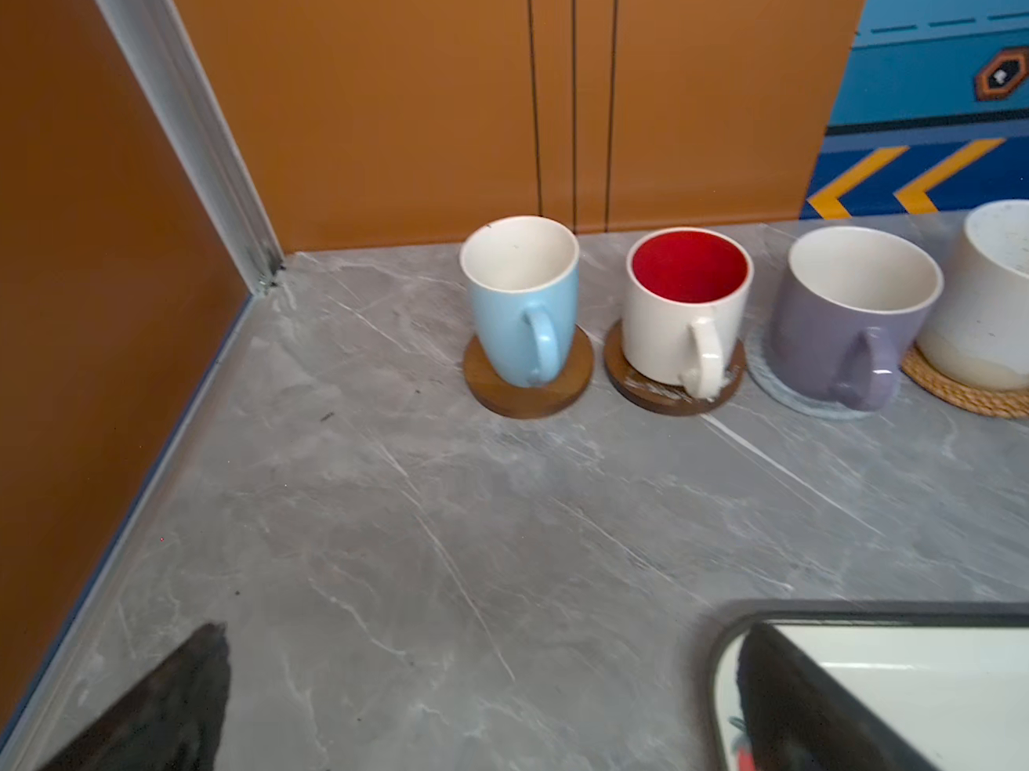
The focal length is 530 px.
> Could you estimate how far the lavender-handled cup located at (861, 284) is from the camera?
It's roughly 0.379 meters from the lens.
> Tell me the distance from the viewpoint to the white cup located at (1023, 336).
0.330 meters or so.
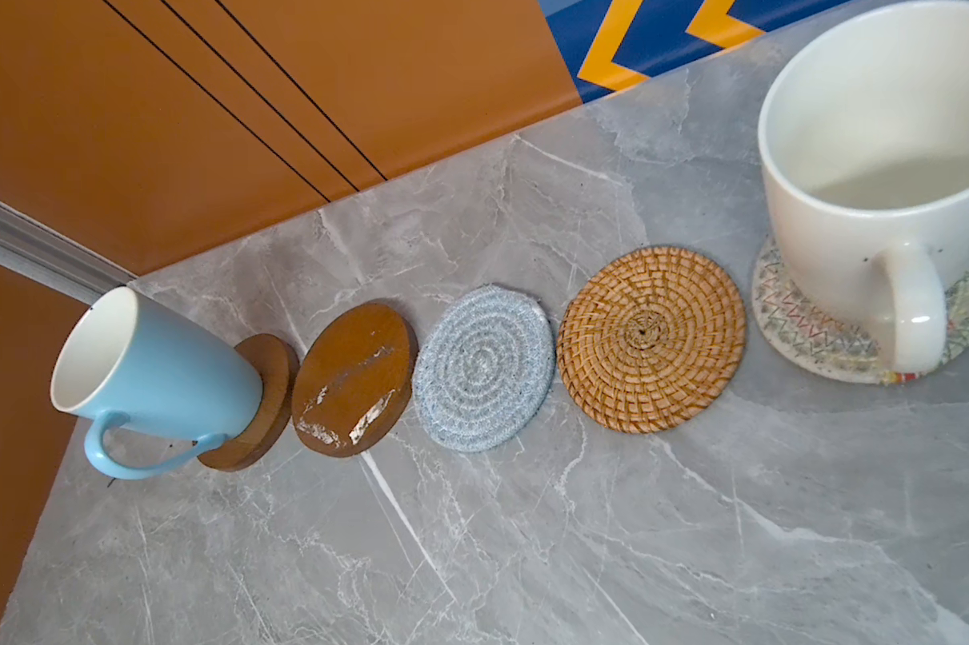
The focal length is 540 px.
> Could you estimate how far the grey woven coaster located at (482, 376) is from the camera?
It's roughly 0.342 meters from the lens.
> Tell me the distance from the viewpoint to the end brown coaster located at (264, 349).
0.446 meters or so.
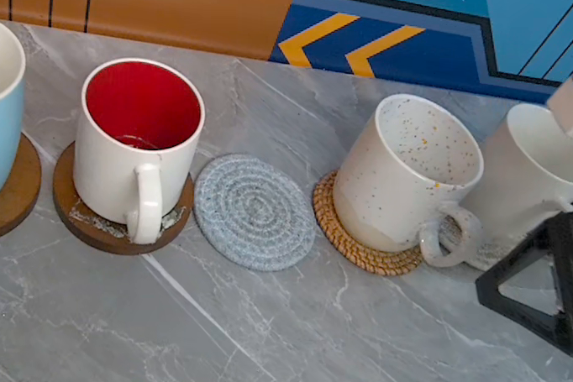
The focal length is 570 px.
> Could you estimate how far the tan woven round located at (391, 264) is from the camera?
It's roughly 0.472 meters from the lens.
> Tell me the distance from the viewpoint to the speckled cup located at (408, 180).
0.403 meters or so.
